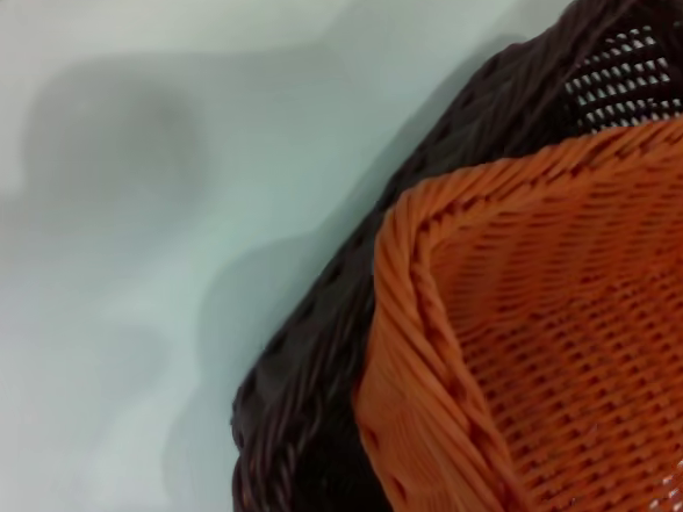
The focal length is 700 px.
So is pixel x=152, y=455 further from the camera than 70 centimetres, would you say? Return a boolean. False
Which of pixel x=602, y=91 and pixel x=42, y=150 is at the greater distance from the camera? pixel x=602, y=91
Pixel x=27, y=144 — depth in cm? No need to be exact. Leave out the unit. 25
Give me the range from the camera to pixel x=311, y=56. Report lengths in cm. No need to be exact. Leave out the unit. 31
